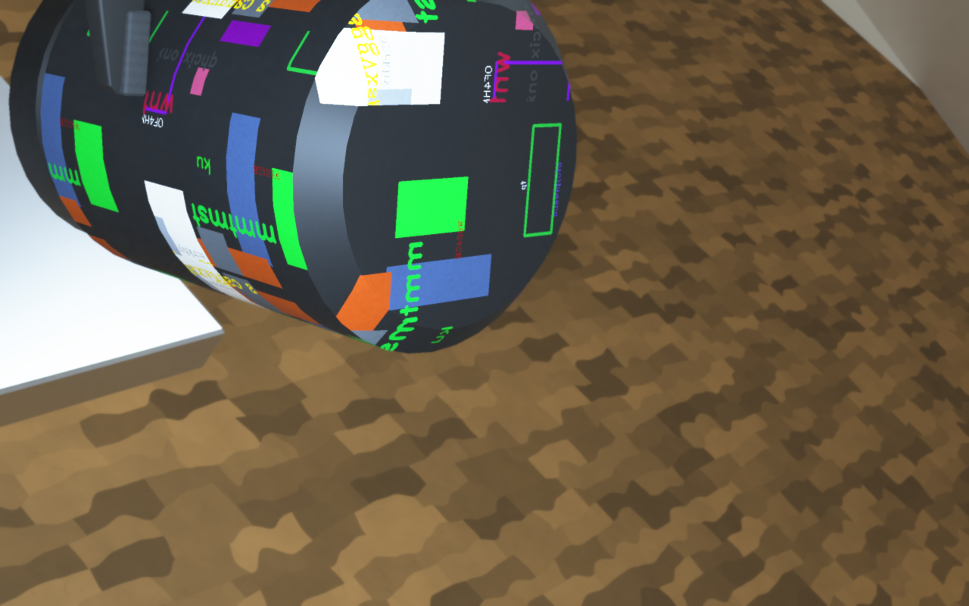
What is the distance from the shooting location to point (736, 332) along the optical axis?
2771 mm

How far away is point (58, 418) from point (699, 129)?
207.0 cm

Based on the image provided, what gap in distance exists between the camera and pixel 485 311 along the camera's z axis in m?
0.297

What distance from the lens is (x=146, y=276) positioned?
80.2cm

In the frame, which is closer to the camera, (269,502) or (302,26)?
(302,26)

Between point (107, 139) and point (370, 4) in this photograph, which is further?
point (107, 139)

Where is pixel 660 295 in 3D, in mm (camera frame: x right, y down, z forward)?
(306, -14, 2706)

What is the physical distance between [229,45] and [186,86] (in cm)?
1.2

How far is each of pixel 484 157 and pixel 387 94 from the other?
28 millimetres

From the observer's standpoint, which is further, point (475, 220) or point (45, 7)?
point (45, 7)

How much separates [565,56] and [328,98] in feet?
10.117

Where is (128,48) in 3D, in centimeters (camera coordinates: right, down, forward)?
(-6.6, -4.7, 28.7)

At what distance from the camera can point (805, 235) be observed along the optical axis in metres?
3.327

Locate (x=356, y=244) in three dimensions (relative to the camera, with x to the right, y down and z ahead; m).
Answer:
(-0.022, -0.010, 0.269)

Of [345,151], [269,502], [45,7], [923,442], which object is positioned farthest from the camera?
[923,442]

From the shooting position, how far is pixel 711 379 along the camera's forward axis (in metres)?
2.579

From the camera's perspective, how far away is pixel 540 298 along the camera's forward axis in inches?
96.46

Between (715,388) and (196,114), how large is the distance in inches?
91.74

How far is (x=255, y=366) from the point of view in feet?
6.272

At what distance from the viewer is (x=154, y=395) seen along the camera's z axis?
69.53 inches

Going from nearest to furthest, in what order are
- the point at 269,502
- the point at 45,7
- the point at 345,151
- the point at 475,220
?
the point at 345,151 → the point at 475,220 → the point at 45,7 → the point at 269,502

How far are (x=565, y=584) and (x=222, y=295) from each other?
56.6cm

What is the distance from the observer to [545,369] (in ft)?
7.545
